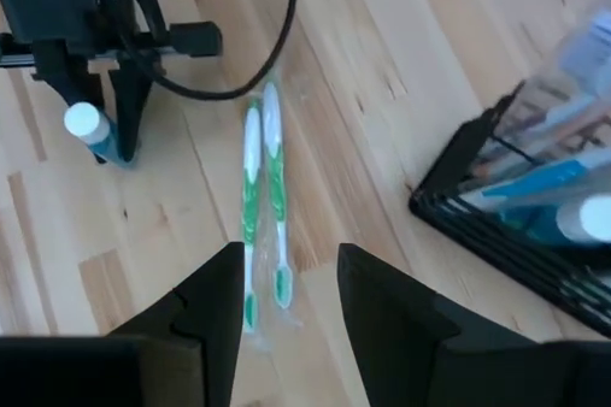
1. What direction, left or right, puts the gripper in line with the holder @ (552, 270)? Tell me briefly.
The holder @ (552, 270)? right.
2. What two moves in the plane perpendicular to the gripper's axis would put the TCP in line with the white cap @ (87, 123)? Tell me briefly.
About 11.9 centimetres to the left and 0.9 centimetres up.
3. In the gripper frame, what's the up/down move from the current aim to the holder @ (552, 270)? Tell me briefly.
6.6 centimetres down in the tool frame.
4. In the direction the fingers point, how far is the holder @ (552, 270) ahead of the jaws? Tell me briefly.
Still 9.9 centimetres.
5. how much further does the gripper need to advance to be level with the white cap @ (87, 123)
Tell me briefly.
That'd be 15.4 centimetres.
